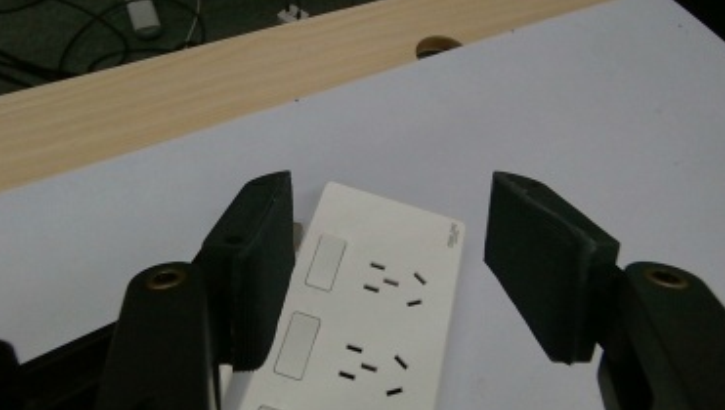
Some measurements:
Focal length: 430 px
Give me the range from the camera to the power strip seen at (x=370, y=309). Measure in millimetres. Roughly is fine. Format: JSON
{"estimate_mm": 216}
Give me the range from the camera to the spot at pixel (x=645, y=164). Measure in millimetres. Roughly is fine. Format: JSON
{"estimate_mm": 308}
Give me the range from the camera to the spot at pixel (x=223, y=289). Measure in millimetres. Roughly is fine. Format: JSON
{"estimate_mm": 75}
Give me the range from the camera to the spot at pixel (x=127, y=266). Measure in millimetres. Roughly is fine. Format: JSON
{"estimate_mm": 236}
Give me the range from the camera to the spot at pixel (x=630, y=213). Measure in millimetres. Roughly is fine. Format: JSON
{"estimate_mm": 287}
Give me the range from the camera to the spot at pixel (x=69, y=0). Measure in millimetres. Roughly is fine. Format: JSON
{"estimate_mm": 1138}
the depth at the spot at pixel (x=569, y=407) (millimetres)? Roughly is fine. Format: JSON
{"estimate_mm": 226}
